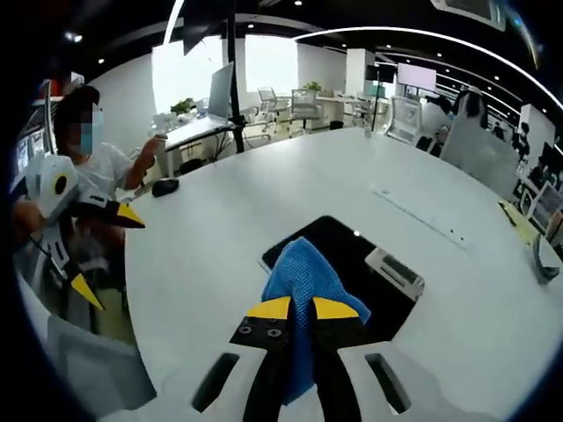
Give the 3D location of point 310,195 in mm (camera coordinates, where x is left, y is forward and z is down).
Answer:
(-47, 445, -46)

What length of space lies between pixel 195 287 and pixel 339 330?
262mm

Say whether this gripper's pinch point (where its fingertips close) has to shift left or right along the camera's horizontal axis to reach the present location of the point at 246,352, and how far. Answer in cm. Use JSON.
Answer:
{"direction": "left", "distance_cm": 2.8}

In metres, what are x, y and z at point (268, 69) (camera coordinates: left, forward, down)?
(0.621, 3.920, -4.000)

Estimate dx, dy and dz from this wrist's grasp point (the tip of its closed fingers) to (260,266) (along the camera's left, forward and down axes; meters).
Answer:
(0.061, 0.164, 0.030)

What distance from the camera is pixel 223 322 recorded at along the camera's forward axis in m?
0.215

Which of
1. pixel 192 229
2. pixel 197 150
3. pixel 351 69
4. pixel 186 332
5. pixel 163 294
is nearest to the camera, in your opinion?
pixel 186 332

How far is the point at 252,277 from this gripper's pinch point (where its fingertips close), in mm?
170

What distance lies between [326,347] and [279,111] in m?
4.298

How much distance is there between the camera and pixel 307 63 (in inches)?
169.46

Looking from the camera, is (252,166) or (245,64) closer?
(252,166)

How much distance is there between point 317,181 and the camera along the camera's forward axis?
1.627ft

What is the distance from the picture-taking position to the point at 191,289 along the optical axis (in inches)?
9.90

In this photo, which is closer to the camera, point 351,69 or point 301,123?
point 301,123

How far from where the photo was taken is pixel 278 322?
0.080 meters

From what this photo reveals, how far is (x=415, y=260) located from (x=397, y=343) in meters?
0.163

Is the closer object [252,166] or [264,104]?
[252,166]

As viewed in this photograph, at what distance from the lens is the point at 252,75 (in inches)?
150.26

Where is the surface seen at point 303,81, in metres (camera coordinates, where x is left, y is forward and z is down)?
(-0.354, 4.566, -4.037)

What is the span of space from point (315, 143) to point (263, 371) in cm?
79.4

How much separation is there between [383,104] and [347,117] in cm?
116.0

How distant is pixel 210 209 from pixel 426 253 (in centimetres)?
48.1

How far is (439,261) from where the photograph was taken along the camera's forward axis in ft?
0.894

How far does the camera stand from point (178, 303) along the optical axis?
228 mm

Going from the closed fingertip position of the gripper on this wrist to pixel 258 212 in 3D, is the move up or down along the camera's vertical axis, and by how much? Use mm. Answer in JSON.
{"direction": "up", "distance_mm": 60}

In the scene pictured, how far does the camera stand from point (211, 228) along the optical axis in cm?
36.2

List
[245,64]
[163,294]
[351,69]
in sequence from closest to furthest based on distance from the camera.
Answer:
[163,294], [245,64], [351,69]
